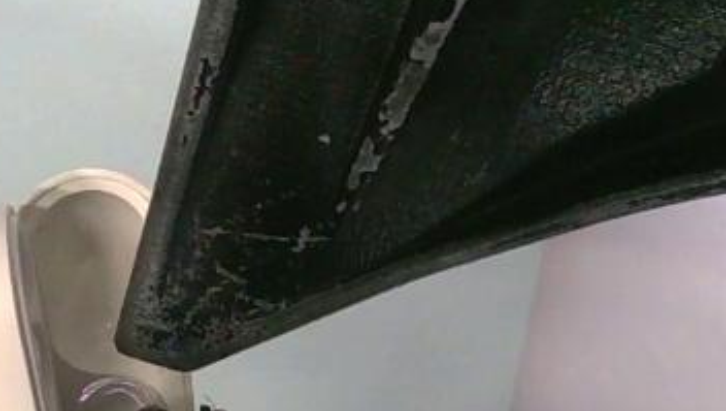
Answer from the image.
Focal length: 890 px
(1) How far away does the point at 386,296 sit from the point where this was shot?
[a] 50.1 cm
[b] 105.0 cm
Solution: a
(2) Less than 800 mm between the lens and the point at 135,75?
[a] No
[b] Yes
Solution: b
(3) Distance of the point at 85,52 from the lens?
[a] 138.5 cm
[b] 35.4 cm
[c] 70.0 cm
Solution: b
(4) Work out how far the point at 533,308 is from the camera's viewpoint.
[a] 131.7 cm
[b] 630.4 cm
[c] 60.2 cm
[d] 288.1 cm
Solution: c
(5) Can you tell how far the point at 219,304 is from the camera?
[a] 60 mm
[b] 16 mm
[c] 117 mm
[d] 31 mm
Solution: c
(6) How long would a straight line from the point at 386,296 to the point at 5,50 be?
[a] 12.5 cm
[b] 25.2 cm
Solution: b
